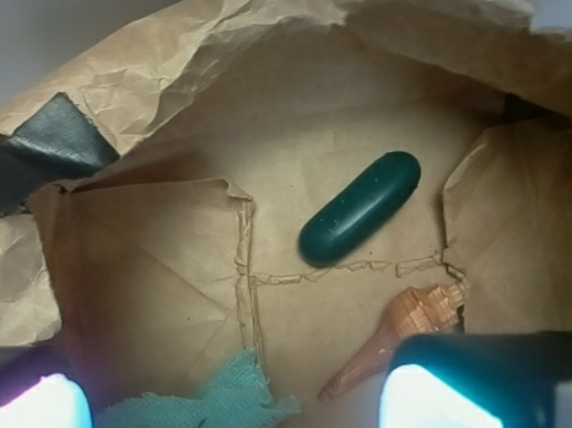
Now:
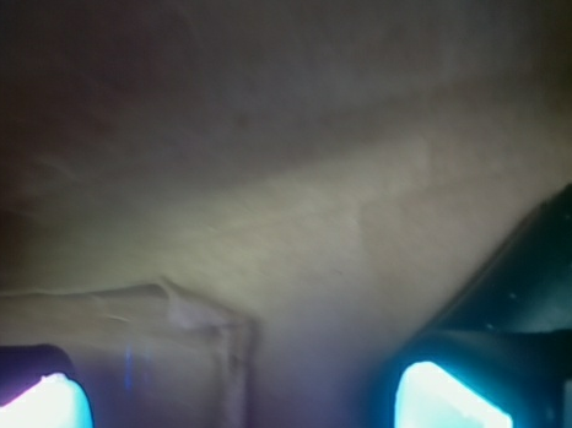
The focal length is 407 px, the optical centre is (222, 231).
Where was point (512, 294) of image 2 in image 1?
[357, 194]
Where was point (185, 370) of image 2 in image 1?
[224, 222]
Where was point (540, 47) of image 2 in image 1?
[386, 93]
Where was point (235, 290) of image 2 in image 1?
[247, 190]
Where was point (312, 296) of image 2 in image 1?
[279, 194]
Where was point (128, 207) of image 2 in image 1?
[202, 151]
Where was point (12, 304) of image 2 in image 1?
[146, 192]
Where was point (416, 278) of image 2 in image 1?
[324, 190]
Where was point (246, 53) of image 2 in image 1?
[260, 91]
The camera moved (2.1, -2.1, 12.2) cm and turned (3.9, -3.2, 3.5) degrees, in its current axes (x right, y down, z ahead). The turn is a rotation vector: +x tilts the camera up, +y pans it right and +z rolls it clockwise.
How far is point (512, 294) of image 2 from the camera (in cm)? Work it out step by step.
Same point in image 1: (357, 194)
Lens distortion: too large to triangulate
Estimated depth ≈ 7.5 cm
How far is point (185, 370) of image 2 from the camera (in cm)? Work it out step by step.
Same point in image 1: (224, 222)
Lens distortion: small
Corrected for the turn = (224, 222) rotated by (-3.9, 3.2, -3.5) degrees = (247, 249)
Disparity in y = 249 - 370 = -121 px
Pixels from centre = 249 - 231 = 18 px
Depth = (focal length * move down - pixels from centre * move ahead) / disparity = (407 * (-2.1) - 18 * 12.2) / (-121) = (-854.7 - 219.6) / (-121) = -1074.3 / (-121) = 8.9 cm
